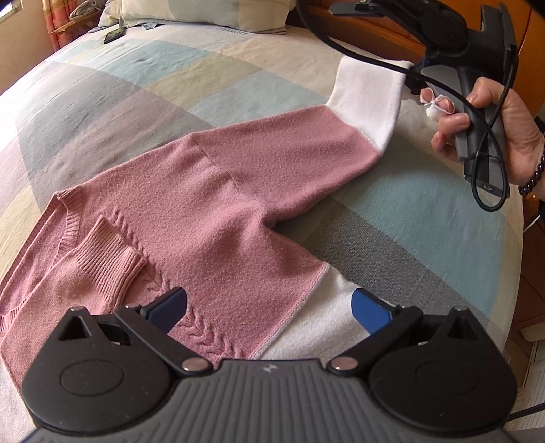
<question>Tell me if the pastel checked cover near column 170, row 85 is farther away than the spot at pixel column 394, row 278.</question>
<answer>yes</answer>
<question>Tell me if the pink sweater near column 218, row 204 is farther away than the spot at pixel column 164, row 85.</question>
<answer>no</answer>
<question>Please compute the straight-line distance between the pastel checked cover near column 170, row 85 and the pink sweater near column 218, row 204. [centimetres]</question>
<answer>26.6 cm</answer>
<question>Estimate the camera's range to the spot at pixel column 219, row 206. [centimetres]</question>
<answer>23.1 cm</answer>
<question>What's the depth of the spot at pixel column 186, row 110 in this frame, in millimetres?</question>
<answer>312 mm</answer>
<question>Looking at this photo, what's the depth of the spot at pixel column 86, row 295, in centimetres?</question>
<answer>18.3 cm</answer>
